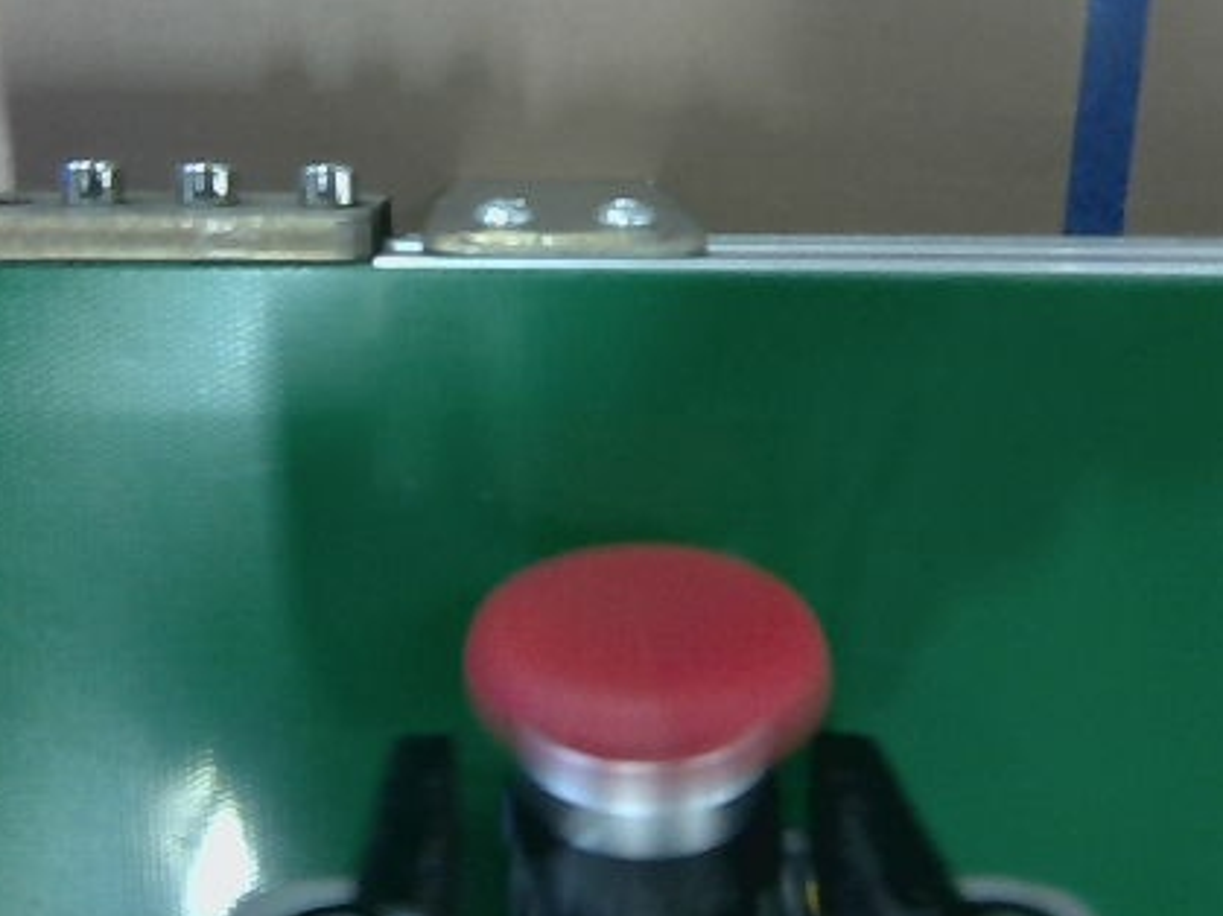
**I'd like to know the width of the red button located at (x=620, y=654).**
39 mm

**please estimate depth for the red button located at (x=620, y=654)**
142 mm

